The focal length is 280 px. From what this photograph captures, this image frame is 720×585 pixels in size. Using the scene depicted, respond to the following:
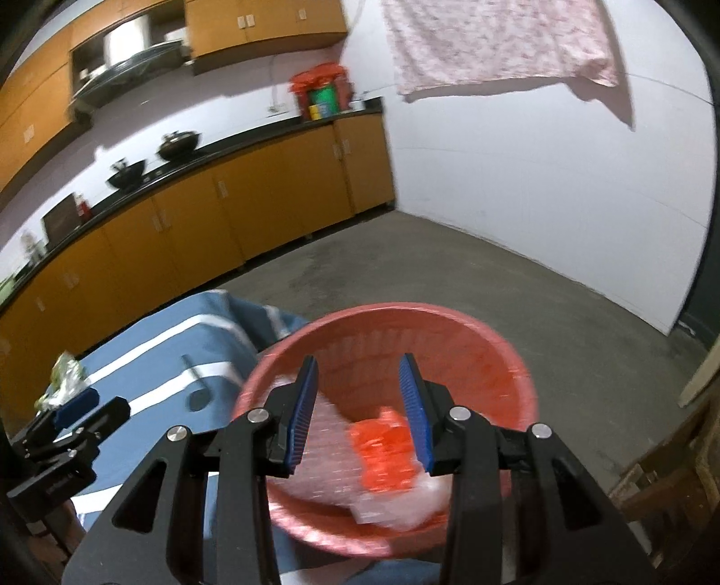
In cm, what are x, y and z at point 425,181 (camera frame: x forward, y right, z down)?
(158.2, 40.4, -68.8)

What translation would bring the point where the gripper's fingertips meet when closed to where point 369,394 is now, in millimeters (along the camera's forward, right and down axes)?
(257, 13, 112)

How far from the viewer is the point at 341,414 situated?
0.375 m

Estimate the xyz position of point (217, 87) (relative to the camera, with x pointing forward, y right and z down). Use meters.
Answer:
(1.392, -1.025, -1.475)

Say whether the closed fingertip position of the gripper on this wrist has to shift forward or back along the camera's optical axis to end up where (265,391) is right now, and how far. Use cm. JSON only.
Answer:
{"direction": "forward", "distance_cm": 14.0}

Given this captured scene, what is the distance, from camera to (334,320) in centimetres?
32.8

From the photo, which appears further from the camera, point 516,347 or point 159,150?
point 159,150

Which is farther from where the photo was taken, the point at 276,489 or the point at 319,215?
the point at 319,215

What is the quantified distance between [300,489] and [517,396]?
0.201 m

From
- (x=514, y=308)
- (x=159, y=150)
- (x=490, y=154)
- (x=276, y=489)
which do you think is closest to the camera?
(x=276, y=489)

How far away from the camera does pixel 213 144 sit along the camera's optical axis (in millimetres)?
1578

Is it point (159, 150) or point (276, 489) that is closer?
point (276, 489)

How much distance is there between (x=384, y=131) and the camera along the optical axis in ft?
5.390

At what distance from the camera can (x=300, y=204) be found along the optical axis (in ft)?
5.290

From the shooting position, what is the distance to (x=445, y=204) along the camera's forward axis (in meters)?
1.532

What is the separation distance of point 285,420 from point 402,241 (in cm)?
154.7

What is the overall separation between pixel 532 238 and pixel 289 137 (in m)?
1.407

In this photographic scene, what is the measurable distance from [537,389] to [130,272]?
1.981 metres

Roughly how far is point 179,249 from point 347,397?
4.766 feet

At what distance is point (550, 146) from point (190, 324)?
1273 millimetres

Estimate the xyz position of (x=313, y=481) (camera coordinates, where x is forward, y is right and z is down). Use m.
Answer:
(0.198, -0.040, 0.164)

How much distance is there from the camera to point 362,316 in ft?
1.091

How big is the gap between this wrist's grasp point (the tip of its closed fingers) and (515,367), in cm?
17.0

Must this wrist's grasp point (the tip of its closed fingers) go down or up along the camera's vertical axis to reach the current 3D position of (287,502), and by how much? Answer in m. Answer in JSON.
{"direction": "down", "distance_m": 0.129}

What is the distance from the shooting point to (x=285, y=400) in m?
0.087

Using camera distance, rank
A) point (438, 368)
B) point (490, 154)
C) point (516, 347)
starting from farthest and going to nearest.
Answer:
point (490, 154), point (516, 347), point (438, 368)

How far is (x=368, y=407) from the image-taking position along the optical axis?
1.290ft
